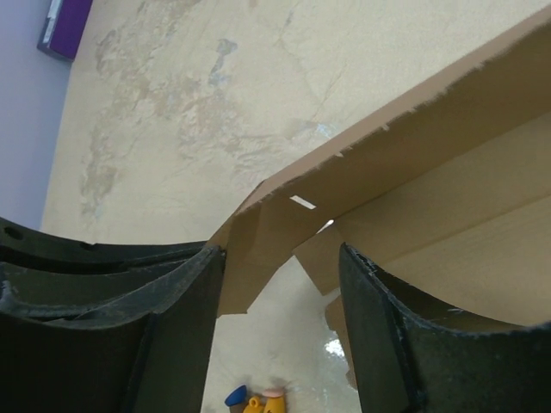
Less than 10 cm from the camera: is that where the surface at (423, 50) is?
no
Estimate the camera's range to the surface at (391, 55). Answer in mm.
281 mm
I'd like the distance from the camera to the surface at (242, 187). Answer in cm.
34.1 cm
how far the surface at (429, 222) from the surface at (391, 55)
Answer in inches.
5.8 in
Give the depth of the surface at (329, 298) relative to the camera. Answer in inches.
10.9 in
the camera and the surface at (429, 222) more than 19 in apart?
no
